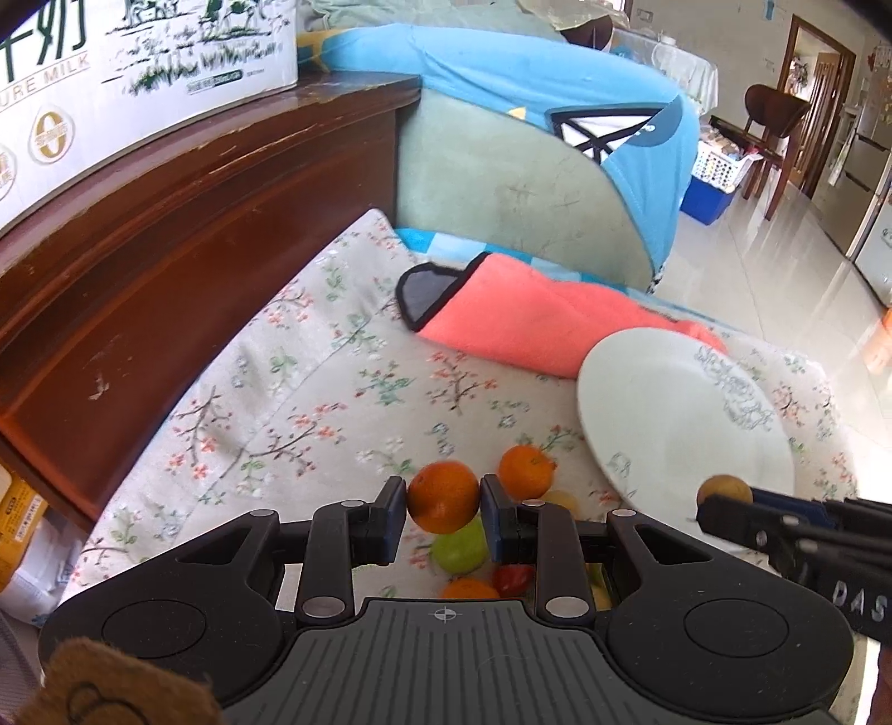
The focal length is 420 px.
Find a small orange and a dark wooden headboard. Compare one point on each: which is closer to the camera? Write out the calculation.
Small orange: at (524, 469), depth ≈ 23.2 cm
Dark wooden headboard: at (131, 278), depth ≈ 17.6 cm
Comparison: 17.6 < 23.2
Answer: dark wooden headboard
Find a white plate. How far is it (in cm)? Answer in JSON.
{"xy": [670, 414], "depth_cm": 29.2}
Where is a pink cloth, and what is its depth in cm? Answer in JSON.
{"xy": [512, 315], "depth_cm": 31.8}
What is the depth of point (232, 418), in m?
0.248
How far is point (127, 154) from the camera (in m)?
0.167
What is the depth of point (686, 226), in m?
1.403
